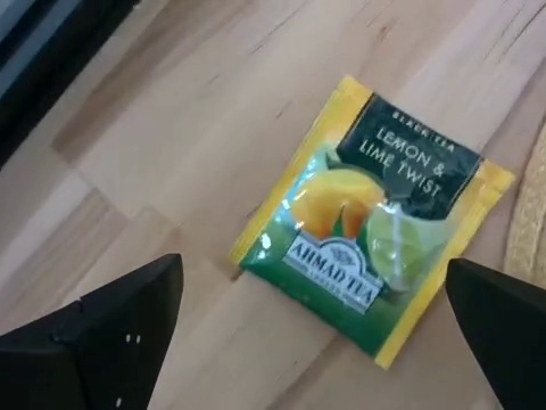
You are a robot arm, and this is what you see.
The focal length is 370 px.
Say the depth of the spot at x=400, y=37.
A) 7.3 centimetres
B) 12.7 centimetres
B
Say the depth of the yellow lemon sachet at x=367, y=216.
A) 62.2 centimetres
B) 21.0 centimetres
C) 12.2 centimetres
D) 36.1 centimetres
C
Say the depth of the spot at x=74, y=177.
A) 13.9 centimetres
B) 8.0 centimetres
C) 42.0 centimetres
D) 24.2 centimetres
A
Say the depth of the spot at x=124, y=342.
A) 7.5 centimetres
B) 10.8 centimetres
A
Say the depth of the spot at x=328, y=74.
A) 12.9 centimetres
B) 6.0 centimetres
A
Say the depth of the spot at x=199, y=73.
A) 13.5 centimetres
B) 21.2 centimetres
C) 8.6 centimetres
A
